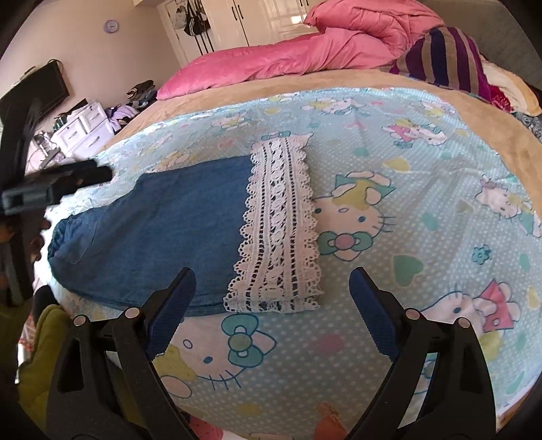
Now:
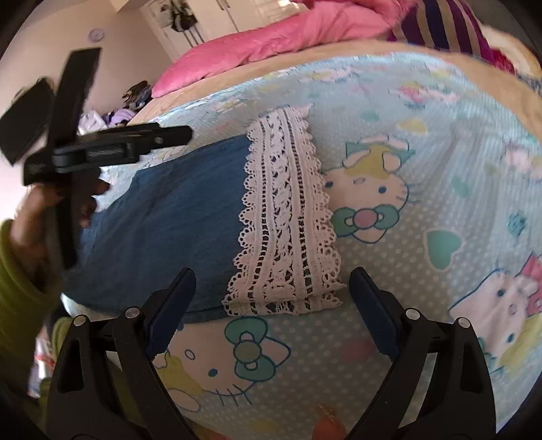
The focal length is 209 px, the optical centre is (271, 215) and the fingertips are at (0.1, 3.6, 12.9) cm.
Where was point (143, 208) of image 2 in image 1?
[148, 211]
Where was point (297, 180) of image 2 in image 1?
[291, 205]
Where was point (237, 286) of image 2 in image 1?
[237, 287]
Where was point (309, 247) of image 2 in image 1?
[298, 261]
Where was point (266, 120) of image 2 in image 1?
[268, 146]
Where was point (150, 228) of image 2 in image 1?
[154, 230]
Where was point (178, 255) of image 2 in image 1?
[181, 257]
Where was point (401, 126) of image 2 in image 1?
[387, 164]
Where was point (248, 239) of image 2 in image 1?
[246, 250]
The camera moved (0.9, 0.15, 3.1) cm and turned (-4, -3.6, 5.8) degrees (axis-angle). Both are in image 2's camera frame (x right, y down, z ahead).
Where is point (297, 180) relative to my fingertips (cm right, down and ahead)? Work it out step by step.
In image 1: (291, 205)
Lens distortion: small
With the camera's turn undone = (291, 205) rotated by (4, 3.6, -5.8) degrees = (303, 188)
Parallax in y = 188 − 180 = 8 px, too small to triangulate
Estimated depth ≈ 15.8 cm
Right of the camera = (x − centre x) × depth / focal length = (297 − 271) × 15.8 / 209 = 2.0 cm
Down from the camera = (y − centre y) × depth / focal length = (180 − 215) × 15.8 / 209 = -2.6 cm
From the fingertips = (right, down, depth) − fingertips = (2.0, -2.6, 15.8) − (0.1, 3.6, 12.9) = (1.9, -6.2, 2.9) cm
Between the fingers? no
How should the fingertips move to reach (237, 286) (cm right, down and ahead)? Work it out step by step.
In image 1: (237, 287)
Lens distortion: small
With the camera's turn undone = (237, 287) rotated by (4, 3.6, -5.8) degrees = (257, 273)
Parallax in x = 257 − 237 = 20 px
Pixels from centre = 257 − 271 = -14 px
Depth = (focal length × move right − pixels from centre × move ahead) / parallax = (209 × 0.9 − (-14) × 3.1) / 20 = (188.1 − (-43.4)) / 20 = 231.5 / 20 = 11.6 cm
Right of the camera ≈ -1.9 cm
Down from the camera ≈ 4.2 cm
From the fingertips = (right, down, depth) − fingertips = (-1.9, 4.2, 11.6) − (0.1, 3.6, 12.9) = (-2.0, 0.6, -1.3) cm
Between the fingers? maybe
